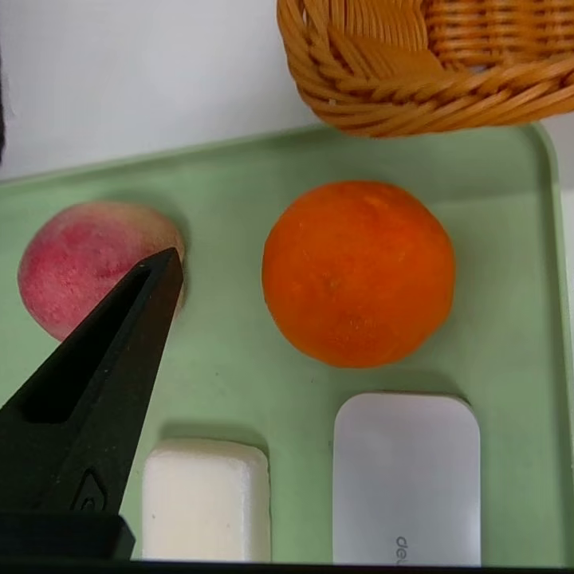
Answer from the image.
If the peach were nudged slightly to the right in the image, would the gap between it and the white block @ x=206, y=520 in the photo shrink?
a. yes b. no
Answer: a
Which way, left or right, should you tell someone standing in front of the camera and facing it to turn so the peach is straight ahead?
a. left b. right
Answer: b
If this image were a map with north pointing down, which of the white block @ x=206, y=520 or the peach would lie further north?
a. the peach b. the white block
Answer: b
